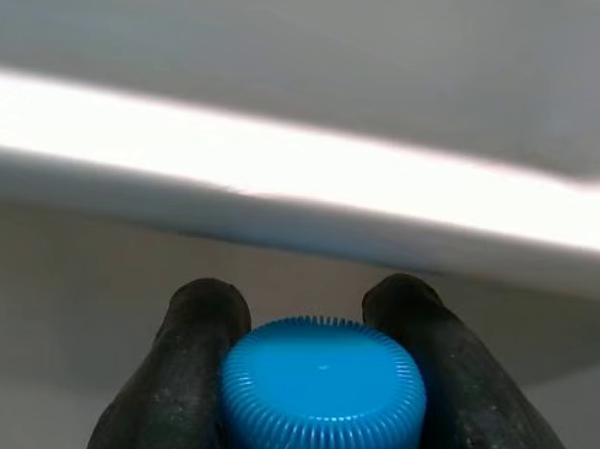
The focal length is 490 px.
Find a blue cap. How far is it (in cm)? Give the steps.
Pixel: (323, 396)
Edge pixels: (222, 420), (422, 420)
Size in the image = 422 − 222 = 200 px
True size ≈ 2.6 cm
Distance from the camera = focal length × true size / size in the image = 490 × 2.6 / 200 = 6.4 cm
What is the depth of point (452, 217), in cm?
7.5
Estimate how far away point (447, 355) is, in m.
0.068
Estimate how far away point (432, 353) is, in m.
0.069
